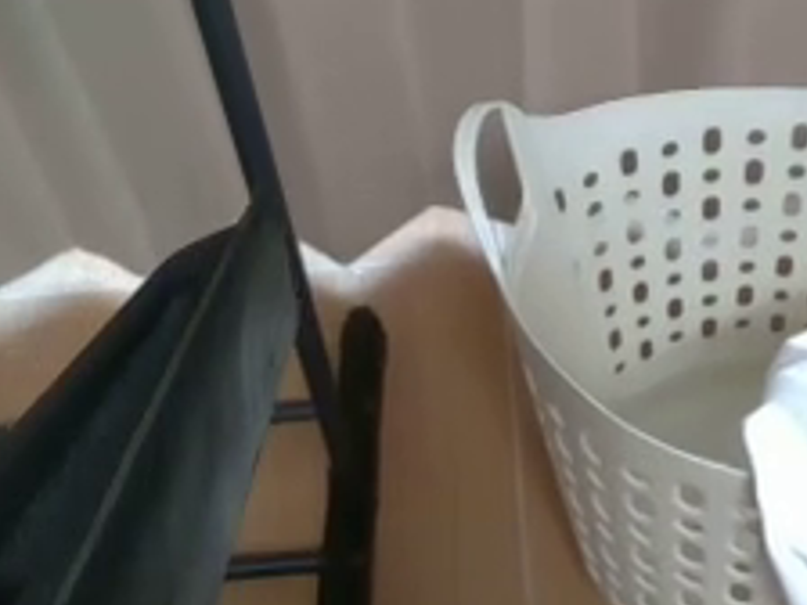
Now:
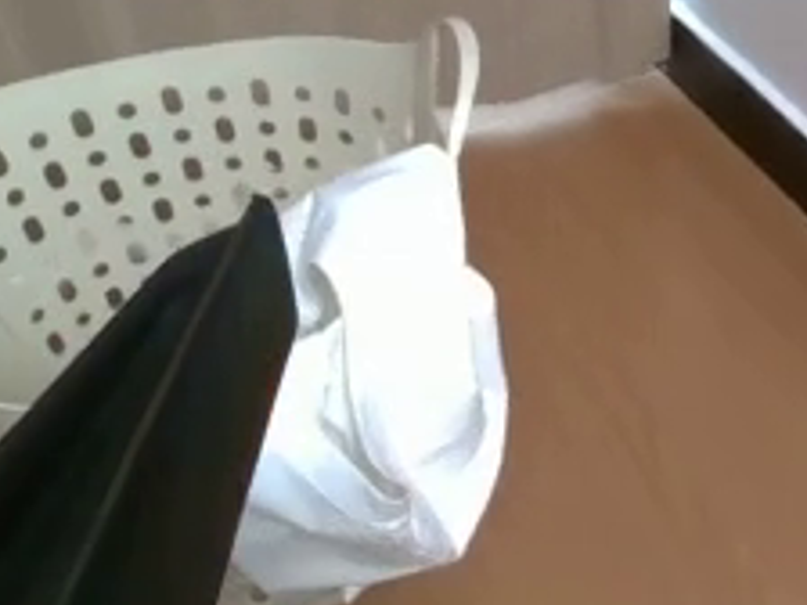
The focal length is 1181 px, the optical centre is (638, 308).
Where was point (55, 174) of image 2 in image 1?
[671, 183]
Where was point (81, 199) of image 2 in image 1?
[683, 210]
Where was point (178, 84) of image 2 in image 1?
out of view
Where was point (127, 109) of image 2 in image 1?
[757, 136]
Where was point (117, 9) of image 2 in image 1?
[743, 24]
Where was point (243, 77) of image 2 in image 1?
out of view
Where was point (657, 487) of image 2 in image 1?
out of view
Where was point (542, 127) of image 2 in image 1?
out of view
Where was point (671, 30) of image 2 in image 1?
out of view
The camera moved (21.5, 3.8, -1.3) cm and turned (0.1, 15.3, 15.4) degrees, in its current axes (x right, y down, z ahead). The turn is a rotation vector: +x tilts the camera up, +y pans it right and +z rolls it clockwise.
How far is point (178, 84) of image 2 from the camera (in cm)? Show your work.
Match in image 1: out of view, so can't triangulate
Depth by eye ~ 93.1 cm
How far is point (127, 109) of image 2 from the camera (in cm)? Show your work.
Match in image 1: (757, 136)
Lens distortion: small
With the camera's turn undone = (757, 136) rotated by (-0.1, -15.3, -15.4) degrees = (392, 153)
Parallax in x = 392 - 127 = 265 px
Pixels from centre = 392 - 638 = -246 px
Depth = (focal length * move right - pixels from centre * move ahead) / parallax = (1181 * 21.5 - (-246) * (-1.3)) / 265 = (25391.5 - 319.8) / 265 = 25071.7 / 265 = 94.6 cm
